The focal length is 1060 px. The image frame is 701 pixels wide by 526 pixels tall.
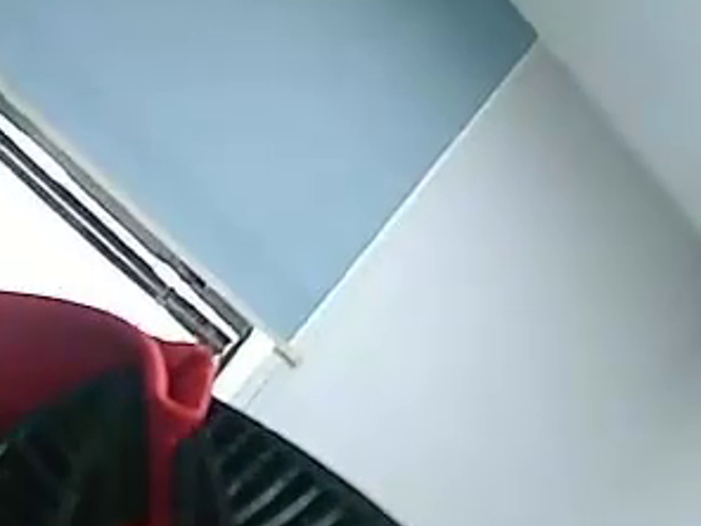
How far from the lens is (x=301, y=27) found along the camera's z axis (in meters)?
2.41

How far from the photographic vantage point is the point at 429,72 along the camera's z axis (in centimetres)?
259.7

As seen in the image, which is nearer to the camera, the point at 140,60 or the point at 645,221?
the point at 140,60

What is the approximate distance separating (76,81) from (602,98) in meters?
1.35

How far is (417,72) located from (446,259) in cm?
47.1

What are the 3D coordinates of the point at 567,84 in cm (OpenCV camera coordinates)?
(54.8, -45.7, 281.5)

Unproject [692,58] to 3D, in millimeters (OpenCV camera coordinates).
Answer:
(754, -457, 2494)

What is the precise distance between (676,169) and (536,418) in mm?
738

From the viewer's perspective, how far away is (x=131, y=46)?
222.1 cm

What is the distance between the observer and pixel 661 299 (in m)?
3.08

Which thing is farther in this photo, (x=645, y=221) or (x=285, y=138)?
(x=645, y=221)

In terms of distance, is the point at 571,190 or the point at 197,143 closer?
the point at 197,143

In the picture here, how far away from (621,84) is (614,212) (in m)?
0.39

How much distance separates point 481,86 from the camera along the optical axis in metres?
2.68

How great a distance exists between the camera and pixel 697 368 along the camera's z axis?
3174 millimetres

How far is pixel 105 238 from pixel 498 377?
1.13m

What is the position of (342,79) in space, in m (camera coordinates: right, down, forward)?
(-0.019, -0.425, 2.482)

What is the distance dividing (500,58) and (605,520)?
1320mm

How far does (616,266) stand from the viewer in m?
2.99

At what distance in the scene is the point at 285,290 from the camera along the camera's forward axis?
2.49 m

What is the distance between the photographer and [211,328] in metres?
2.44
